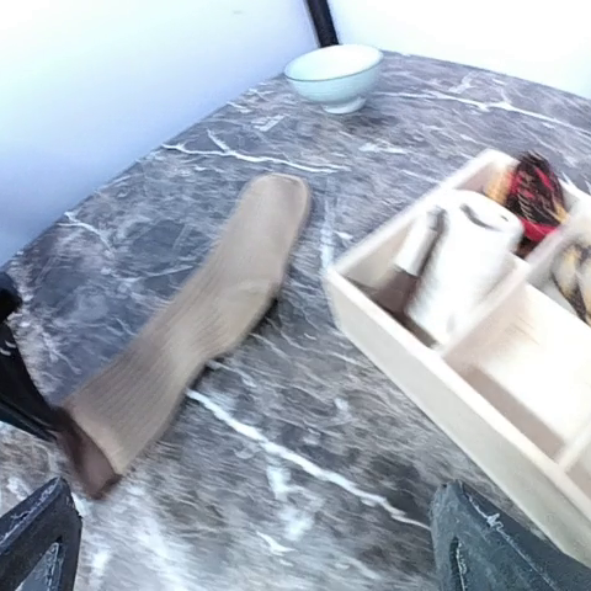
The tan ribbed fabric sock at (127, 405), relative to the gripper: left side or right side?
I'm going with left.
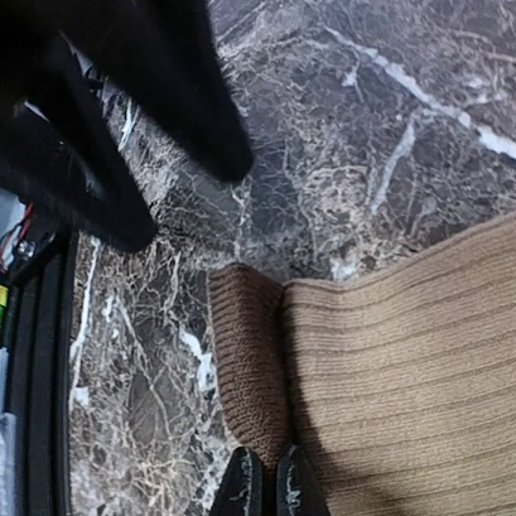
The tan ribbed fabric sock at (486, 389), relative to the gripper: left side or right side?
I'm going with right.
